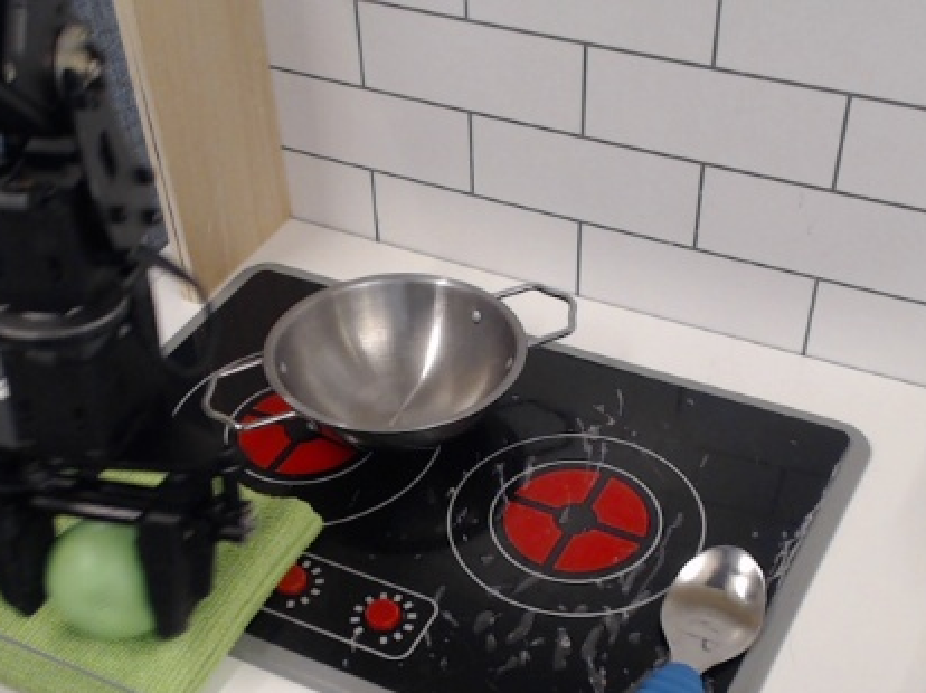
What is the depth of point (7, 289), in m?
0.36
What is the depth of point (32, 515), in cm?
43.2
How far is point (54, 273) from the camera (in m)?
0.36
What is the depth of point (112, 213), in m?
0.35
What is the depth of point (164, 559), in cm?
40.4
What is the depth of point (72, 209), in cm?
34.8
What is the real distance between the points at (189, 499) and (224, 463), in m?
0.02
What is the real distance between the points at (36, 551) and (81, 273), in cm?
11.3
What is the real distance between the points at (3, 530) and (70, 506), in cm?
2.2
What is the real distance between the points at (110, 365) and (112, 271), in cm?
2.6
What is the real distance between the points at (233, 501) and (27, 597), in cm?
8.4
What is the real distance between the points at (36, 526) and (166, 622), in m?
0.05
